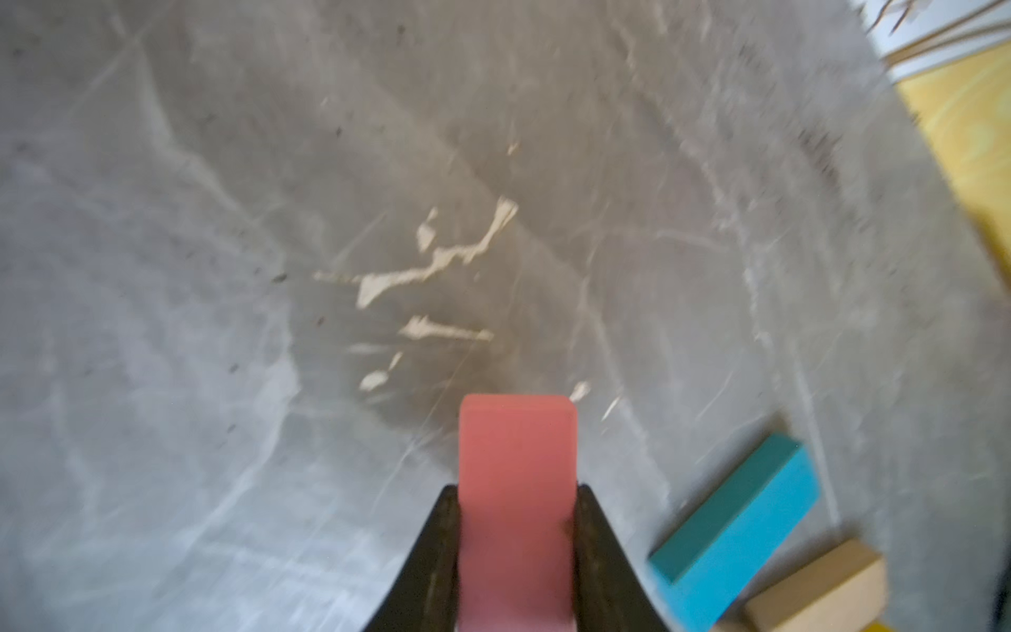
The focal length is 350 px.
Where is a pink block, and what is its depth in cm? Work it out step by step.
Pixel: (517, 431)
Endpoints: (461, 513), (572, 514)
Apparent size = √((572 - 461)² + (514 - 513)²) = 111 px
True size ≈ 2.5 cm
Distance = focal length × true size / apparent size = 350 × 2.5 / 111 = 7.9 cm
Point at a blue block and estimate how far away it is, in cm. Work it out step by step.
Pixel: (714, 554)
Endpoints: (668, 606), (803, 448)
Apparent size = √((803 - 668)² + (606 - 448)²) = 208 px
True size ≈ 9.1 cm
Distance = focal length × true size / apparent size = 350 × 9.1 / 208 = 15.3 cm
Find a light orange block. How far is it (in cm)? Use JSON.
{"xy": [833, 598], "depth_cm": 17.7}
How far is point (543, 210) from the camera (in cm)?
13.1
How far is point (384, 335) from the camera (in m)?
0.112
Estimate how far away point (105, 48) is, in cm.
8.8
